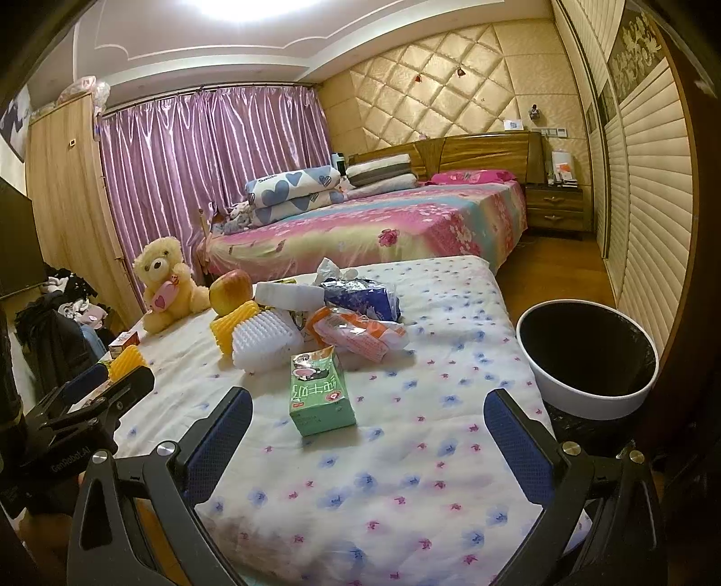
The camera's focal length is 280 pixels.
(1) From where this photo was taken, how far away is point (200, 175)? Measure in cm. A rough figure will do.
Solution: That's 207 centimeters.
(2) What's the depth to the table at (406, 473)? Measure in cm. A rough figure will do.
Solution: Looks like 16 centimeters.
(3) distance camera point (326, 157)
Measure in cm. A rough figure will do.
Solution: Around 312 centimeters.
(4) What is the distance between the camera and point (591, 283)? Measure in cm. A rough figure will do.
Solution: I'd estimate 114 centimeters.
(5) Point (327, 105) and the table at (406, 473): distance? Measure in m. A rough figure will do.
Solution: Around 3.83 meters, point to point.
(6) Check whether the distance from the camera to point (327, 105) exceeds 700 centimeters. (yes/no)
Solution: No
